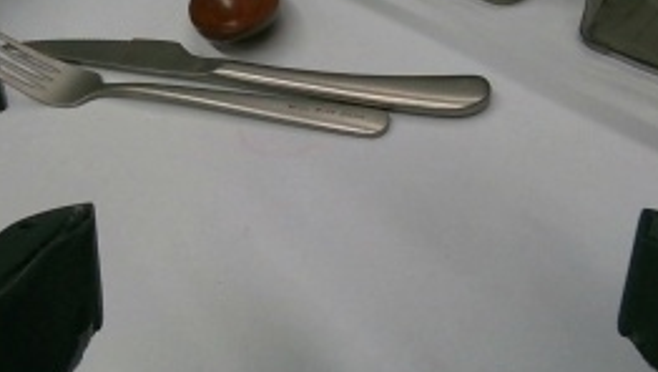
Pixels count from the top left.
is point column 581, row 252 more distant from the lens than point column 101, row 106
(a) Yes
(b) No
(b) No
How far off is point column 624, row 250 from point column 259, row 136?
(a) 0.210 m
(b) 0.124 m
(b) 0.124 m
Depth reading at point column 531, row 312?
(a) 0.089 m
(b) 0.032 m
(c) 0.149 m
(d) 0.054 m
(c) 0.149 m
Between point column 259, row 136 and point column 624, row 250, which is further from where the shot was taken?
(a) point column 259, row 136
(b) point column 624, row 250
(a) point column 259, row 136
At what distance from the camera does point column 541, row 86 appear?
(a) 0.198 m
(b) 0.412 m
(a) 0.198 m
How far off is point column 330, row 136 from whoever took this picture?
(a) 0.092 m
(b) 0.199 m
(b) 0.199 m
